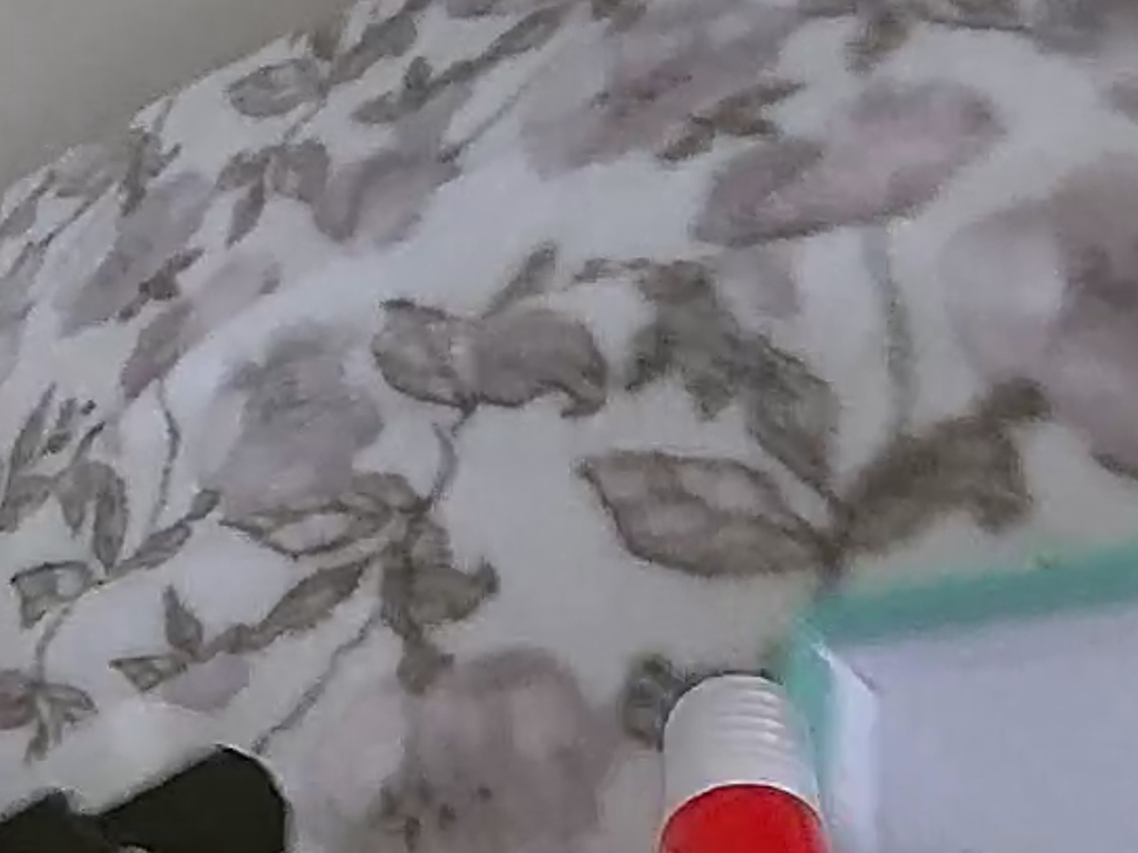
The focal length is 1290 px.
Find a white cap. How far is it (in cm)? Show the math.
Pixel: (724, 730)
Opposite edges: (662, 744), (796, 738)
Span in pixels = √((796 - 662)² + (744 - 738)²) = 134 px
True span ≈ 1.6 cm
Distance = focal length × true span / span in pixels = 1290 × 1.6 / 134 = 15.4 cm
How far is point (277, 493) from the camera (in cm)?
31.4
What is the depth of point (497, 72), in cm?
35.7
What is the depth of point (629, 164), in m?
0.31
